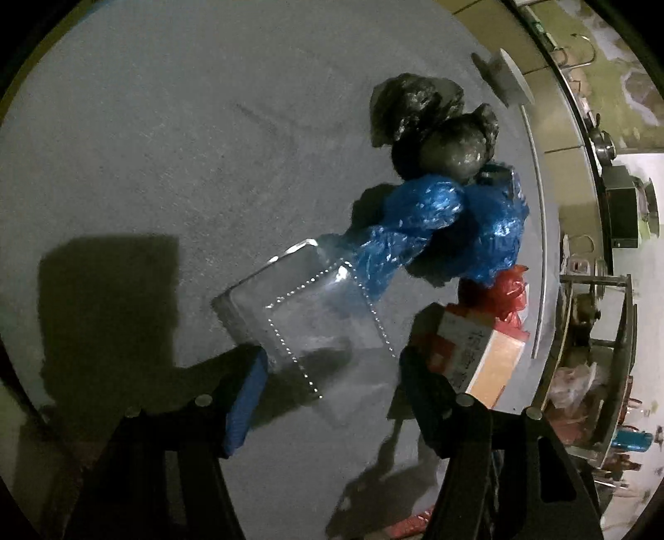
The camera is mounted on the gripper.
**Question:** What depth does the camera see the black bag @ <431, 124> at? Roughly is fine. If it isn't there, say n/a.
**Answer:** 0.12m.

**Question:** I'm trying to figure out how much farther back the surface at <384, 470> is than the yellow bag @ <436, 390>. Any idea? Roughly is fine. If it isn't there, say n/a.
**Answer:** n/a

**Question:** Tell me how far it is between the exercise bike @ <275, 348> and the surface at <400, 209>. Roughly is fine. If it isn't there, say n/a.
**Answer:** n/a

